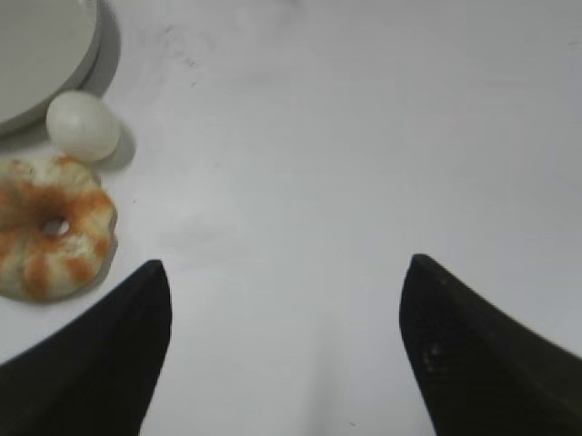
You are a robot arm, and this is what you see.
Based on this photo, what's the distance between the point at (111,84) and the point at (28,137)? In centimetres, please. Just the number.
7.8

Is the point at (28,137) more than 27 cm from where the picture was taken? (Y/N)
Y

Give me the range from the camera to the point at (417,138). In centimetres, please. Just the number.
34.3

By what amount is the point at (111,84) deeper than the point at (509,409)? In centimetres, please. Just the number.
30.5

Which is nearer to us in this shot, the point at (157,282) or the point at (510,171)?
point at (157,282)

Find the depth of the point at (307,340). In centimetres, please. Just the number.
29.9

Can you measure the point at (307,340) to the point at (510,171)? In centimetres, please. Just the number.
19.1

